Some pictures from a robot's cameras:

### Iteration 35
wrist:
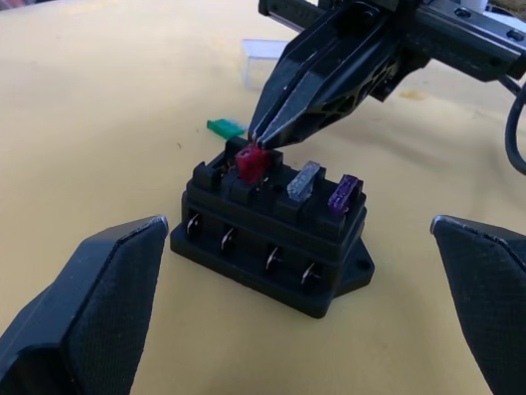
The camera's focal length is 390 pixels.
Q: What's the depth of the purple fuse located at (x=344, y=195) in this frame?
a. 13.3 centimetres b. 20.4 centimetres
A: a. 13.3 centimetres
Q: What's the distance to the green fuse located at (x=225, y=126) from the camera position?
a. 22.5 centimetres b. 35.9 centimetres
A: a. 22.5 centimetres

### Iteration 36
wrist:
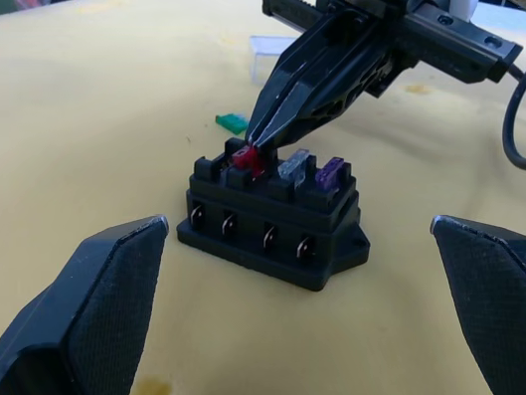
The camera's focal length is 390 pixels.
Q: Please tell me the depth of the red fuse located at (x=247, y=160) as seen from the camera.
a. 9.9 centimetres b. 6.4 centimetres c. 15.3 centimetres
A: c. 15.3 centimetres
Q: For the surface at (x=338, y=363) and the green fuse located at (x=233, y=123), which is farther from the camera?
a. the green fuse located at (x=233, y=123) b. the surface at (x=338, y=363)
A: a. the green fuse located at (x=233, y=123)
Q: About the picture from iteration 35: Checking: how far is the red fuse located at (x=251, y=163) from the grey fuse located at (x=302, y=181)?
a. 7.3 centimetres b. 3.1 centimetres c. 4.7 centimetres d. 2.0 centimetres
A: d. 2.0 centimetres
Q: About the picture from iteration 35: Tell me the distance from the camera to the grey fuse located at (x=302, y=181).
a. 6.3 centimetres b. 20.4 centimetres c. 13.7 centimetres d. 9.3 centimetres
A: c. 13.7 centimetres
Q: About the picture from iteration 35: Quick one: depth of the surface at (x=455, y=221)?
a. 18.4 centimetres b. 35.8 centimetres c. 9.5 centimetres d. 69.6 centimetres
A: c. 9.5 centimetres
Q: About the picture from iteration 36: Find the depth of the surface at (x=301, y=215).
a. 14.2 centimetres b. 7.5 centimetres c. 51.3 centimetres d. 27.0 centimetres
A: a. 14.2 centimetres
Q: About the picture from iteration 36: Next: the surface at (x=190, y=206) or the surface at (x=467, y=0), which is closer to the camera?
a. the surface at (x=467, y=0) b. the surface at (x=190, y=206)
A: b. the surface at (x=190, y=206)
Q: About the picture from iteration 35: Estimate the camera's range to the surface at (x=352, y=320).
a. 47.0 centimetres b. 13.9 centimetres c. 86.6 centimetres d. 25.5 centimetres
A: b. 13.9 centimetres
